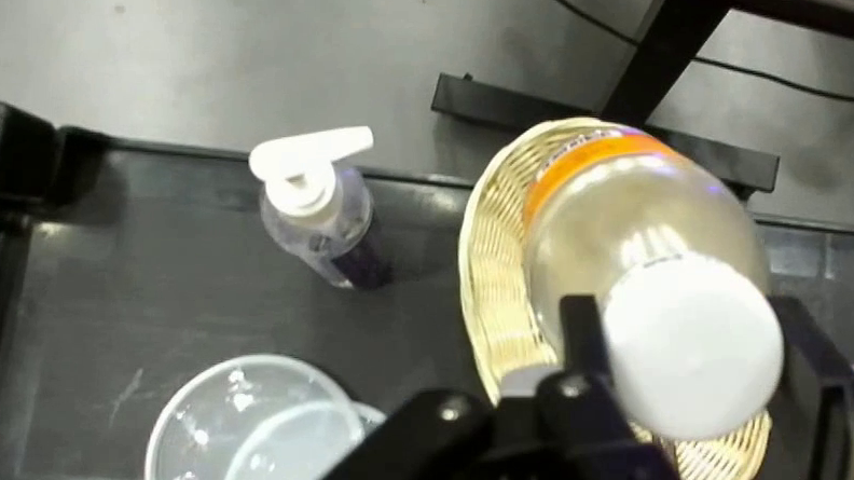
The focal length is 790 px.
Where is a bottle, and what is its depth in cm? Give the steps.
Position in the image: (317, 201)
Edge pixels: (263, 220), (373, 206)
Size in the image = √((373 - 263)² + (220 - 206)²) = 111 px
True size ≈ 4.6 cm
Distance from the camera = focal length × true size / size in the image = 790 × 4.6 / 111 = 32.7 cm
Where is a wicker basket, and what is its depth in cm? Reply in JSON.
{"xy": [719, 462], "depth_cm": 45.1}
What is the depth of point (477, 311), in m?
0.438
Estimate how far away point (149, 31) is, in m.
1.384
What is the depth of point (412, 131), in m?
1.402
